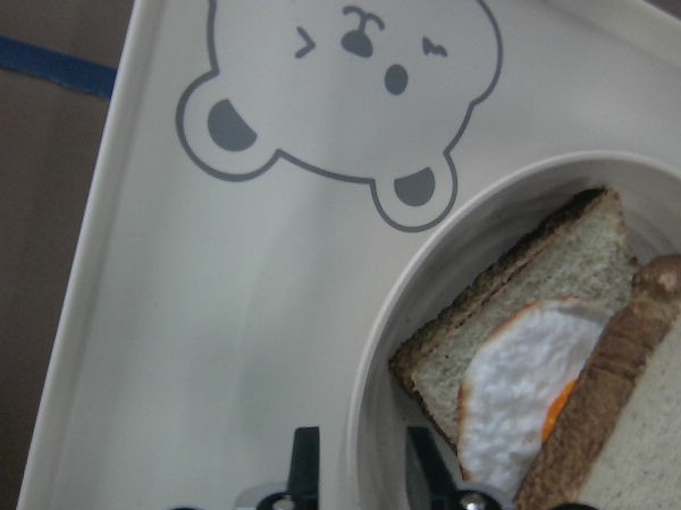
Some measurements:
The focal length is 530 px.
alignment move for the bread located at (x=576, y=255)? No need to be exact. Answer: The alignment correction needed for the bread located at (x=576, y=255) in the end effector's frame is 8 centimeters to the right and 6 centimeters up.
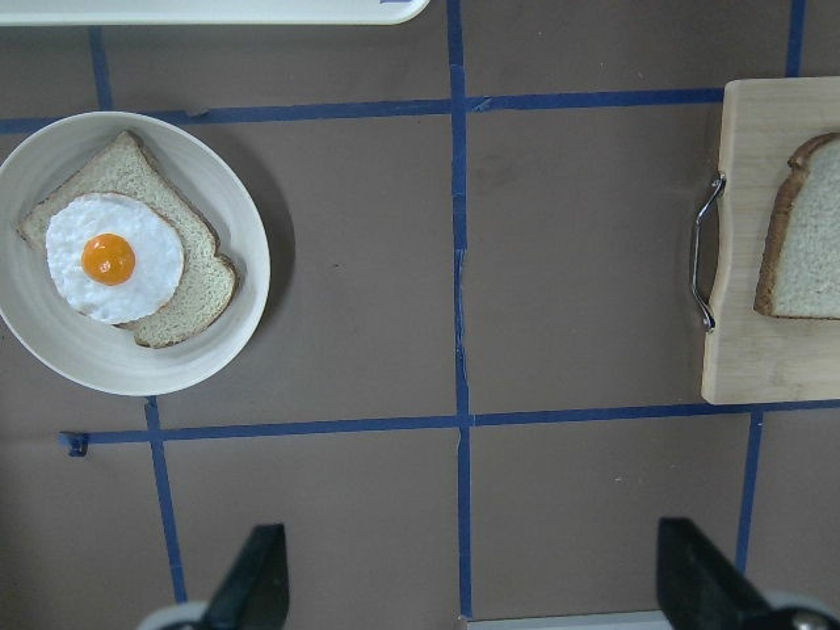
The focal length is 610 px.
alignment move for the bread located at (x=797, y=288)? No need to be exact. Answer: The alignment correction needed for the bread located at (x=797, y=288) in the end effector's frame is 26 centimeters to the right and 5 centimeters up.
